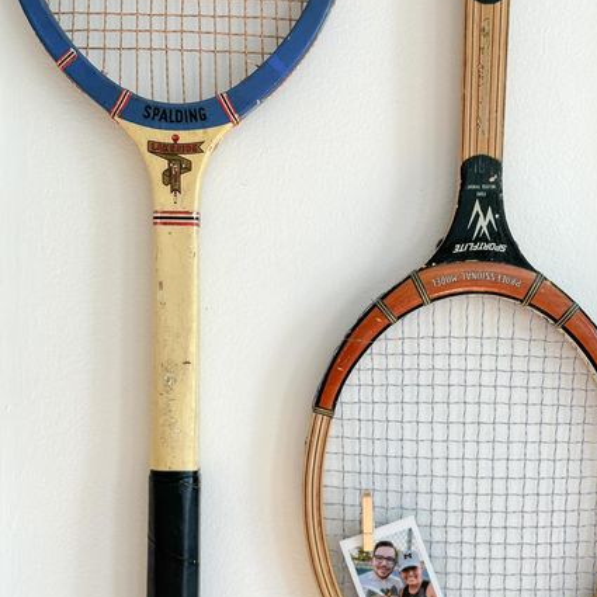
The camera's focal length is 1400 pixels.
**Give me the range from the camera to the racket shaft at (176, 464). Give it in millimeters. Return JSON.**
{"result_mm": 946}

**Is the worn grip at (173, 589) less than 1800 millimetres out from the lens? Return JSON.**
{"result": true}

**How far away from the viewer does the wooden clothespin sit, in millimeters? Return JSON.**
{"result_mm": 960}

**What's the depth of the polaroid photo at (398, 587) in this frame, in millimeters? Return JSON.**
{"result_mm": 967}

**Give the depth of point (233, 318) relative to the camera. Give it in millimeters. Return JSON.**
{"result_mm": 982}

